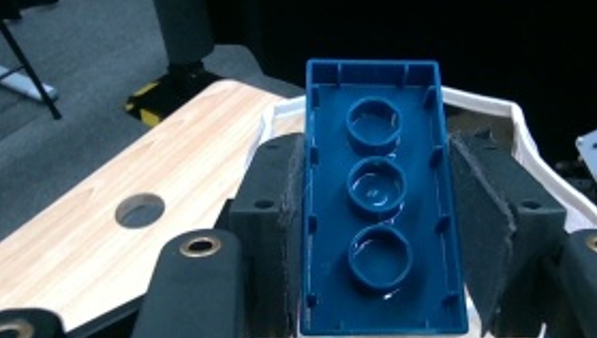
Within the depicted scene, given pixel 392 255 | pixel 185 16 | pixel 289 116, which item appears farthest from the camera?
pixel 185 16

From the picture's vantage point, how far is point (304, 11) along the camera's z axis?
1.40m

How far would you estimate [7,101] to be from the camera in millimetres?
1834

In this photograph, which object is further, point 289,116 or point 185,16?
point 185,16

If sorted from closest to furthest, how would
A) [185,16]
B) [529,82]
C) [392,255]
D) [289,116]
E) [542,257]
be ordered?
[542,257] → [392,255] → [289,116] → [529,82] → [185,16]

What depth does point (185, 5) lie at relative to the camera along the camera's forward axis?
155.3cm

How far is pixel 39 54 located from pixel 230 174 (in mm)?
1910

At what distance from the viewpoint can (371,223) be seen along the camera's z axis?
0.11 m

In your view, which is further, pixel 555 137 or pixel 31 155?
pixel 31 155

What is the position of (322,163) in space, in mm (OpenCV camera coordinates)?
(6, -1, 118)

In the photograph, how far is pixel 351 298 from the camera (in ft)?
0.33

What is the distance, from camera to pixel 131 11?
2379 mm

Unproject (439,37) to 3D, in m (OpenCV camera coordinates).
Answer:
(0.356, -0.331, 1.151)

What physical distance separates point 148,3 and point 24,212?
1.41 m

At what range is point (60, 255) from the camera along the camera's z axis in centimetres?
46.3

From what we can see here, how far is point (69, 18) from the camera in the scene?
92.46 inches

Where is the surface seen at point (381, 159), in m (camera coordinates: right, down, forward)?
(0.020, -0.002, 0.111)

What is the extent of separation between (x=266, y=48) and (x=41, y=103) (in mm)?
875

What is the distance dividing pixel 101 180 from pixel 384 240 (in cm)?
49.2

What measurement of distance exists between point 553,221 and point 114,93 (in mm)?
1966

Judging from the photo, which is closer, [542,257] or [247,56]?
[542,257]

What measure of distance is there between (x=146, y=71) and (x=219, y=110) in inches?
58.21

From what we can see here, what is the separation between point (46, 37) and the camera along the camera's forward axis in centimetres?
220.8
